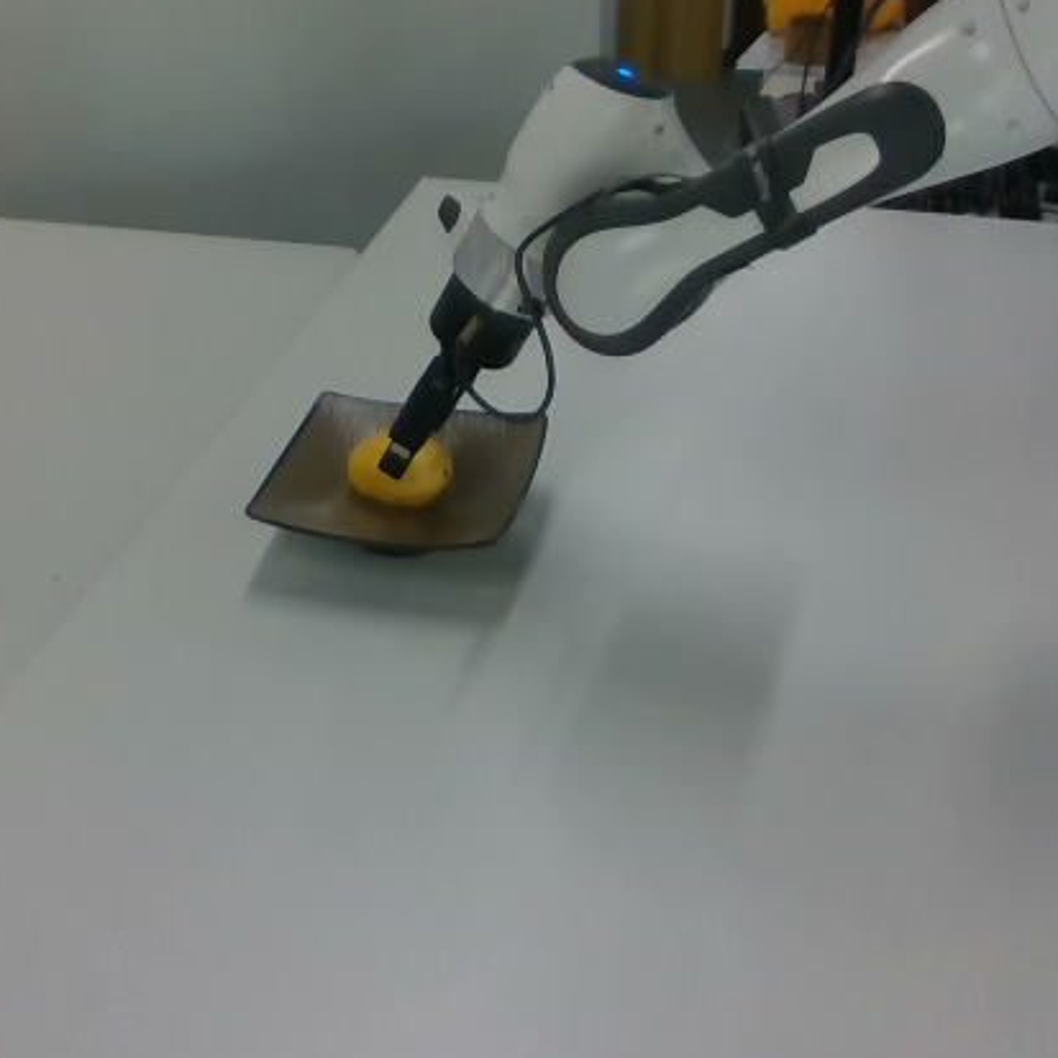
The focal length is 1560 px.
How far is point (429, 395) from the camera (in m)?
1.170
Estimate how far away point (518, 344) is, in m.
1.180
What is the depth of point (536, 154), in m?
1.072
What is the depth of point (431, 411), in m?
1.174
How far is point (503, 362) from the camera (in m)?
1.186
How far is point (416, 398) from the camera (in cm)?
117.4
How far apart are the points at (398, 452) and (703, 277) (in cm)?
31.6
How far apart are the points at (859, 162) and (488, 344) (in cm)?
32.4
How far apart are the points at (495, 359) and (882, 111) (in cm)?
35.3
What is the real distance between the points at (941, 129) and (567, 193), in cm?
25.5
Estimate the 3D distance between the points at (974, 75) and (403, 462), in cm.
49.7
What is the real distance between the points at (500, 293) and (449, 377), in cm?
8.3
